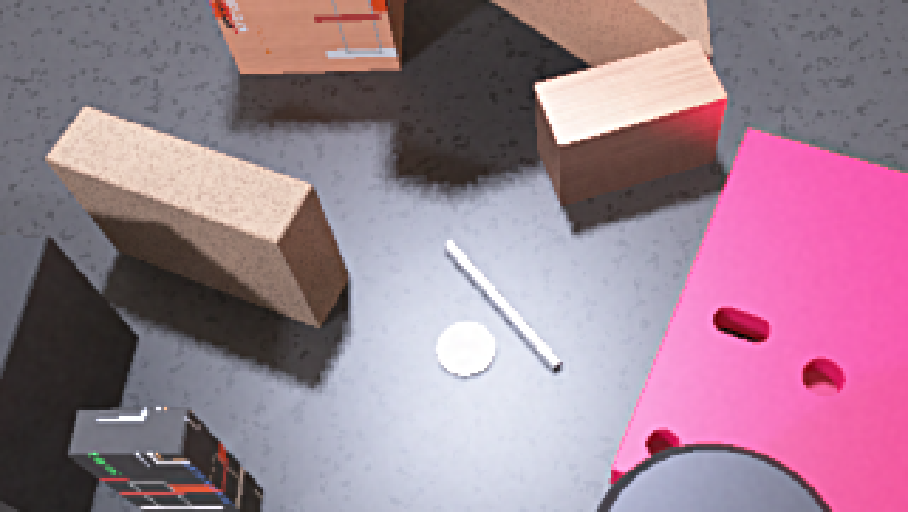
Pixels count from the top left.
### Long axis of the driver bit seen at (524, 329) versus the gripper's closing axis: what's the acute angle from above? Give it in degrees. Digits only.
52

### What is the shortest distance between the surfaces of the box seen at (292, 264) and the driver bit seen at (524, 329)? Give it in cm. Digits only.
4

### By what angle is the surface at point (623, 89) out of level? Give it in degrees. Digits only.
0

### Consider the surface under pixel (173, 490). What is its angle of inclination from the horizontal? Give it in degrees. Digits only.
90

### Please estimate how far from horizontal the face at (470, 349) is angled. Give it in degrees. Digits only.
0

